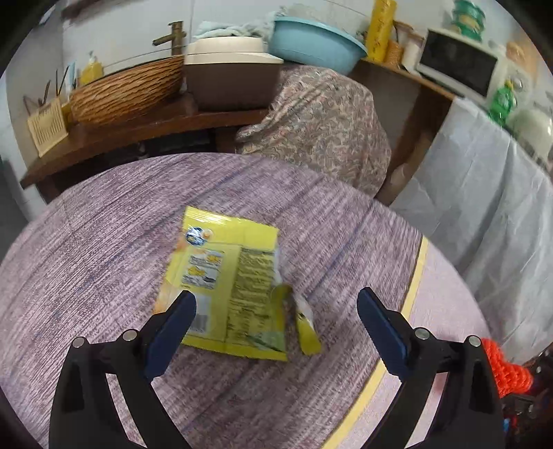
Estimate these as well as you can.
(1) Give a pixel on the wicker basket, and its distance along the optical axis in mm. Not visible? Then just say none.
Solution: (128,93), 328 millimetres
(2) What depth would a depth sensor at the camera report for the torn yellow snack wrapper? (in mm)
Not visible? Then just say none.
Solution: 161 millimetres
